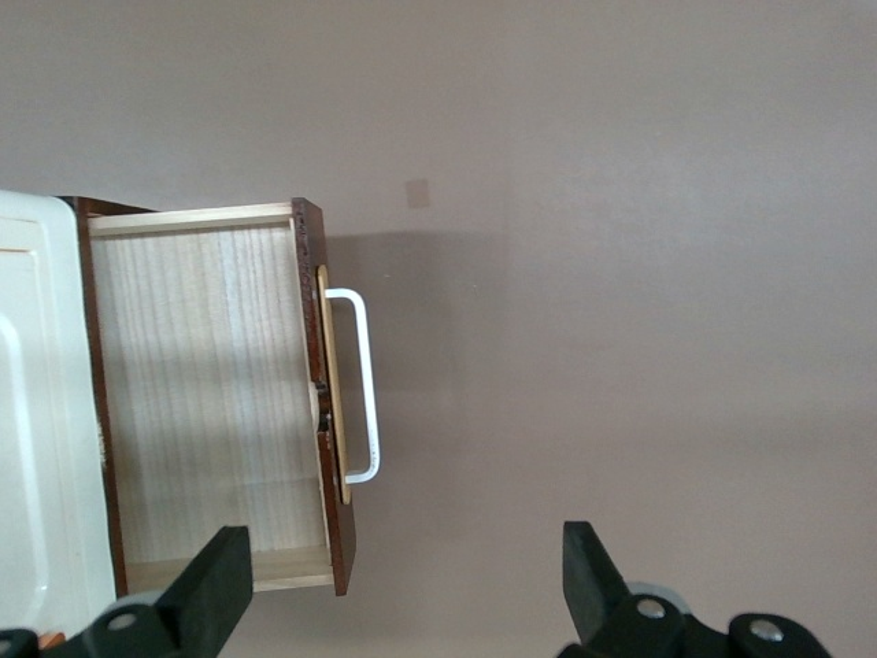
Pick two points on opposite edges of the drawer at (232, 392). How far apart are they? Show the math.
Real size ≈ 32.2 cm
Edges: (210, 208), (256, 589)
Apparent size = √((256 − 210)² + (589 − 208)²) = 384 px
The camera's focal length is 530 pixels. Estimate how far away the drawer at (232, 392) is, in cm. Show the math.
Depth = focal length × real size ÷ apparent size = 530 × 32.2 ÷ 384 = 44.4 cm
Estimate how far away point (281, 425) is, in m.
0.464
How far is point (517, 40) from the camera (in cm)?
54.3
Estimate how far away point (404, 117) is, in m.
0.556
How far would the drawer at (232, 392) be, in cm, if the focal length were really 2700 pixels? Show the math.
Depth = focal length × real size ÷ apparent size = 2700 × 32.2 ÷ 384 = 226.4 cm
